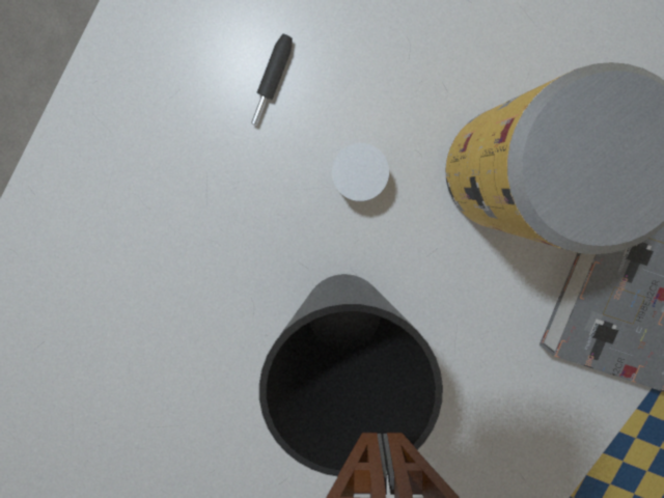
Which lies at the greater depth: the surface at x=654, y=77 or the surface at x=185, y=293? surface at x=185, y=293
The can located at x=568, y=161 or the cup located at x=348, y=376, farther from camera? cup
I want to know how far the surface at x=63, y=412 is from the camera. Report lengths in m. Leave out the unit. 0.307
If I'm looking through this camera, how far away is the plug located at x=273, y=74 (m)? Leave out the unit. 0.265
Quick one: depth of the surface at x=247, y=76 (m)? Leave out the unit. 0.275
